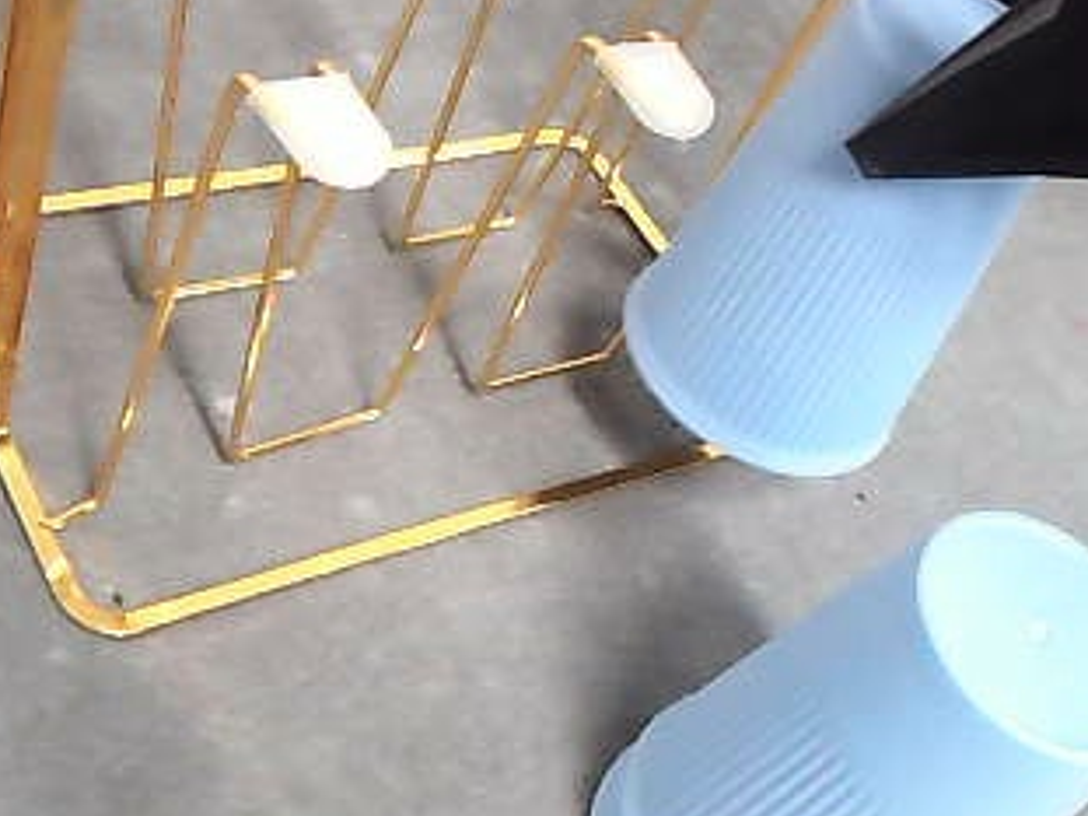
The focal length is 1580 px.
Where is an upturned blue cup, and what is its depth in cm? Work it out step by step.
Pixel: (813, 313)
Opposite edges: (745, 141), (965, 308)
Apparent size = sqrt((965 - 745)**2 + (308 - 141)**2) = 276 px
Physical size ~ 6.8 cm
Distance from the camera = focal length * physical size / apparent size = 1580 * 6.8 / 276 = 38.9 cm
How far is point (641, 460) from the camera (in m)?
0.466
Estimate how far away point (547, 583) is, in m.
0.430
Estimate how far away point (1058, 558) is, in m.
0.307
